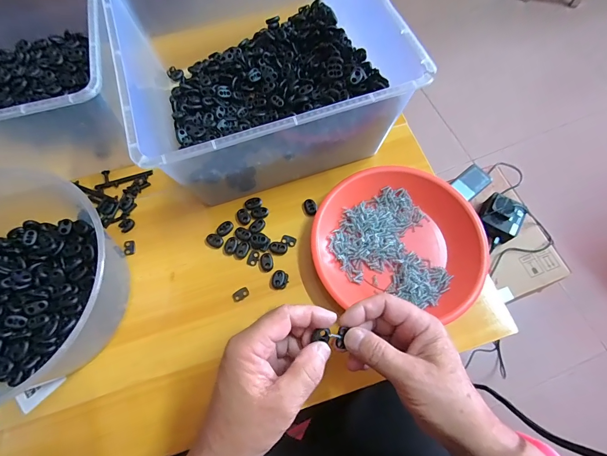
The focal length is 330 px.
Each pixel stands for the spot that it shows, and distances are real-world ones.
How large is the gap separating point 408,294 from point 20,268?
0.439 metres

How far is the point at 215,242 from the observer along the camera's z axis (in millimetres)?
405

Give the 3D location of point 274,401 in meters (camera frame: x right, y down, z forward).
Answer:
(-0.021, 0.123, 0.235)

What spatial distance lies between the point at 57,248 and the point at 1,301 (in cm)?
7.4

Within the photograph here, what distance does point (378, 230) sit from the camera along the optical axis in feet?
1.303

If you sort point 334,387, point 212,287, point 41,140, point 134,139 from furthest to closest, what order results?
1. point 41,140
2. point 212,287
3. point 334,387
4. point 134,139

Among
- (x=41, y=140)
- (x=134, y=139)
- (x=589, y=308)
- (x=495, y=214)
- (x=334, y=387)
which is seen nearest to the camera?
(x=134, y=139)

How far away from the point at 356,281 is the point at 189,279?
197 mm

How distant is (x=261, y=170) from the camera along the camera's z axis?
0.424 meters

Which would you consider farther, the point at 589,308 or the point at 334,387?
the point at 589,308

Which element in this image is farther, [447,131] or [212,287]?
[447,131]

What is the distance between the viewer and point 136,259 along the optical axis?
40.3 cm

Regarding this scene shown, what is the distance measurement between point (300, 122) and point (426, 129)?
94.3 centimetres

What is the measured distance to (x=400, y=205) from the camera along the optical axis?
0.414 metres

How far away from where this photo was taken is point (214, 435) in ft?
0.770

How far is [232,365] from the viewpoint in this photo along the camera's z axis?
24.7 cm

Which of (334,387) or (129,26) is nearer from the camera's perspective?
(334,387)

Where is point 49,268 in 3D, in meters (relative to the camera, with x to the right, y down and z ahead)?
(-0.289, 0.046, 0.377)

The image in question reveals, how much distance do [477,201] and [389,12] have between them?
1.655 feet

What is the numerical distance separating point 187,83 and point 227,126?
4.16 inches

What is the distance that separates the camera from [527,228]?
680mm

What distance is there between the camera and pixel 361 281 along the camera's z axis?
0.385 m

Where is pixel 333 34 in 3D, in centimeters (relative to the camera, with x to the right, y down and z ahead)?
(4.3, -27.2, 46.5)
